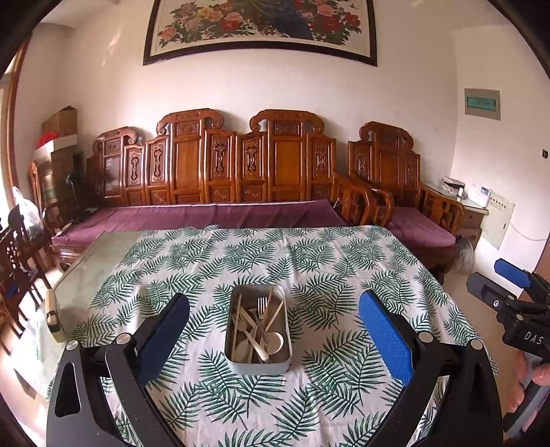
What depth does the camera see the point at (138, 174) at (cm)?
133.1
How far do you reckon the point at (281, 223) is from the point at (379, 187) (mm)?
886
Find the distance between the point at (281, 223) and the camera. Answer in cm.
114.5
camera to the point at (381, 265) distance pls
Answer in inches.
25.6
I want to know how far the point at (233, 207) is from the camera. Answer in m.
1.335
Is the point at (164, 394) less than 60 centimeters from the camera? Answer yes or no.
Yes.
